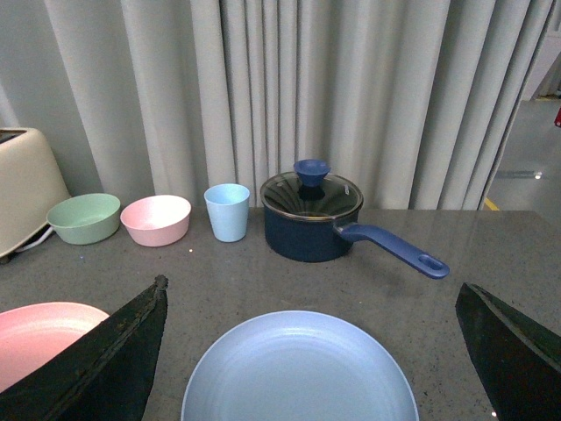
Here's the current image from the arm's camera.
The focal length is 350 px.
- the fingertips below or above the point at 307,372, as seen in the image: Above.
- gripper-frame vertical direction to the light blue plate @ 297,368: Down.
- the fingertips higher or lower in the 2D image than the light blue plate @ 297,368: Higher.
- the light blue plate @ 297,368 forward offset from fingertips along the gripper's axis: 16.9 cm.
